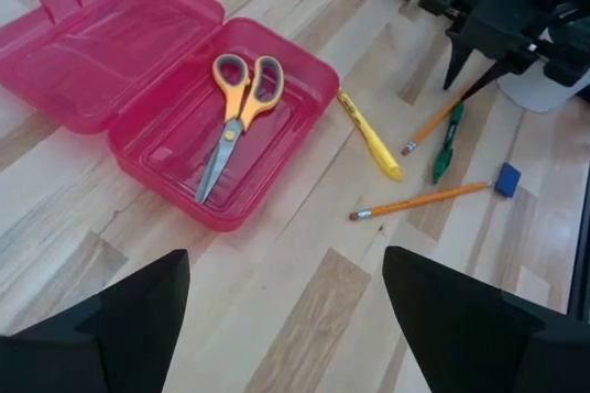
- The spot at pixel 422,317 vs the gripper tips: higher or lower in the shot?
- Lower
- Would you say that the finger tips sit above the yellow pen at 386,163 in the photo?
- No
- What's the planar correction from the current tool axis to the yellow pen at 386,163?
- 13.1 cm to the right, then 3.5 cm down
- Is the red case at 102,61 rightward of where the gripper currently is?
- No
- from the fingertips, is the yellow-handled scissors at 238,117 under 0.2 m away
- No
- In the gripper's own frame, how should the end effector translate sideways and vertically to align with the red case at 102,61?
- 16.2 cm to the left, then 6.7 cm up
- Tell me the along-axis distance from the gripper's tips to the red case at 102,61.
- 28.6 cm
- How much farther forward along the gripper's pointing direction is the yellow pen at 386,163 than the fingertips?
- 27.1 cm
